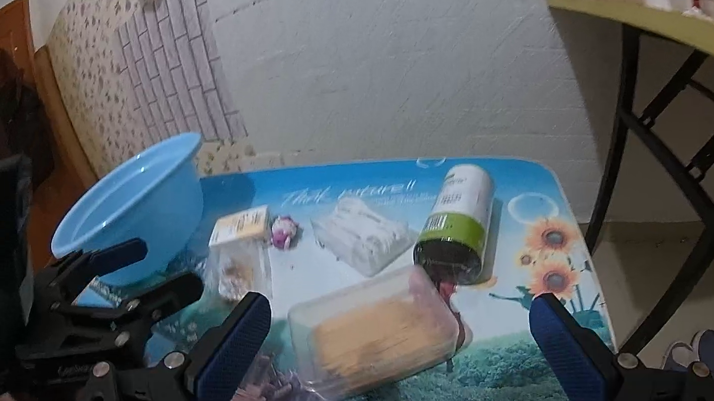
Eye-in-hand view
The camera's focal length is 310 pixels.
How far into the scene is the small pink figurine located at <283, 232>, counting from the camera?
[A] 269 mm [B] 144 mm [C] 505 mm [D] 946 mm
[A]
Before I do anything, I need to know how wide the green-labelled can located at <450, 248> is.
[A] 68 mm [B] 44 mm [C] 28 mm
[B]
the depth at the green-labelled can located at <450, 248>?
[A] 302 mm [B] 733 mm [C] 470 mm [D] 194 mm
[D]
